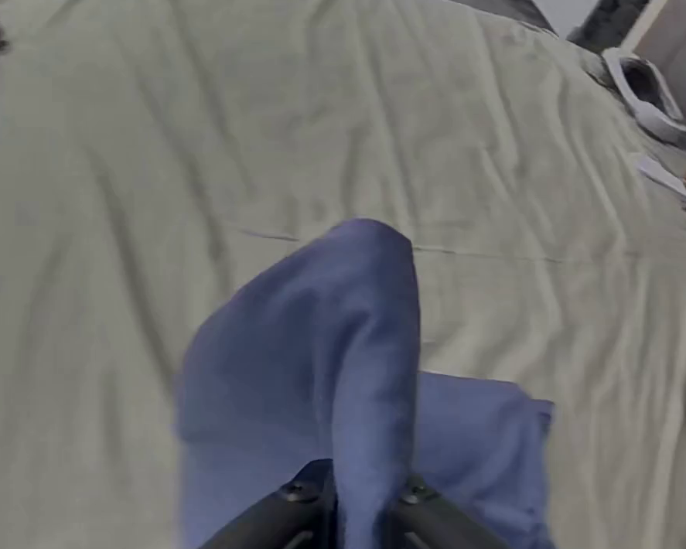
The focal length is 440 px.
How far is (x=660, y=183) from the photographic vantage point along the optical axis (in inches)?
26.42

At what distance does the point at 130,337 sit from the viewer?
0.903 feet

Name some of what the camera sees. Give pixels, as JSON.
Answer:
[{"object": "blue shirt", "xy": [323, 356]}]

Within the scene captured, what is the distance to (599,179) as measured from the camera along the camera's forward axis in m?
0.592

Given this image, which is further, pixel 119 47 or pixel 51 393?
pixel 119 47

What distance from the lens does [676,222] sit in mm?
613

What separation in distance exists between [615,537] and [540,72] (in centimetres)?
81.5

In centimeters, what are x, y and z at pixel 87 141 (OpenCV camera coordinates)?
(-23.9, -12.3, 35.6)

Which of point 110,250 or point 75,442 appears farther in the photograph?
point 110,250

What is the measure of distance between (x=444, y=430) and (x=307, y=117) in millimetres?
343

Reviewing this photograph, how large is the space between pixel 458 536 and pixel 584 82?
1.034 metres

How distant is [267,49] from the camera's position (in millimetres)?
521

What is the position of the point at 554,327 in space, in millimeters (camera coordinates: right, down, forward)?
(205, 52, 393)

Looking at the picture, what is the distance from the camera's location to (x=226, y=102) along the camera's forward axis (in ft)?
1.432

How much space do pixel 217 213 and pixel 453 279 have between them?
21.3 cm

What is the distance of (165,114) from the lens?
40.2 centimetres

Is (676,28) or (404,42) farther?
(676,28)

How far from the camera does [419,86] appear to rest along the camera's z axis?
571mm
